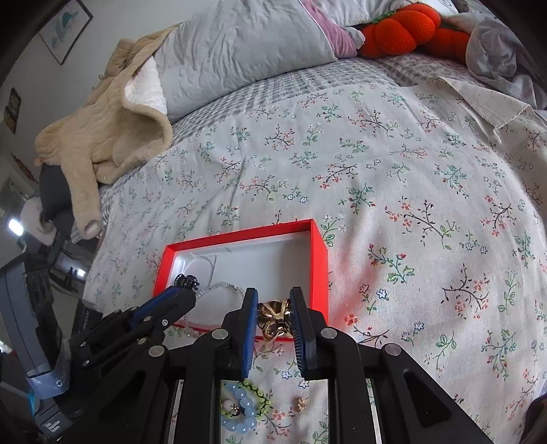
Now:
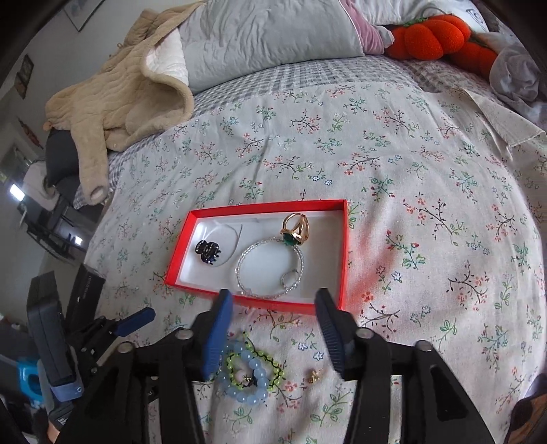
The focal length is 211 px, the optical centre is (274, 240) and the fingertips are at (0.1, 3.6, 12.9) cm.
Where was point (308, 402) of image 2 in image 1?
[297, 430]
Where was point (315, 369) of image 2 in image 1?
[302, 397]
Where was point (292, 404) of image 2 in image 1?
[282, 432]
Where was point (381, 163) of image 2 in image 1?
[359, 171]
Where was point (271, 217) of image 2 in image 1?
[242, 245]
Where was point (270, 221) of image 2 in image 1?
[242, 249]
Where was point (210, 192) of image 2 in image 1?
[191, 221]
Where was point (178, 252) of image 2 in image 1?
[160, 287]
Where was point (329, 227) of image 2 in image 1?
[300, 249]
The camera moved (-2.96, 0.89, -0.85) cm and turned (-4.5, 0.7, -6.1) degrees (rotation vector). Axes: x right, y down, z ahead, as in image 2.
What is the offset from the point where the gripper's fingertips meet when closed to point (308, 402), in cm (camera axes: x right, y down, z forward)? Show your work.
In image 1: (297, 430)
Lens distortion: too large to triangulate
Depth ≈ 15.0 cm
Right of the camera ≈ 3.1 cm
Down from the camera ≈ 14.8 cm
From the fingertips = (right, down, depth) − fingertips = (3.1, 14.8, 15.0) − (0.1, 3.6, 12.9) = (3.0, 11.2, 2.1) cm
If I closed now, would that point be between the fingertips? no
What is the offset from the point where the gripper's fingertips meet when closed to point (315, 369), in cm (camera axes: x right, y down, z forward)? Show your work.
In image 1: (302, 397)
Lens distortion: too large to triangulate
Depth ≈ 16.6 cm
Right of the camera ≈ 3.8 cm
Down from the camera ≈ 11.8 cm
From the fingertips = (right, down, depth) − fingertips = (3.8, 11.8, 16.6) − (0.1, 3.6, 12.9) = (3.7, 8.2, 3.7) cm
If I closed now, would that point be between the fingertips? no
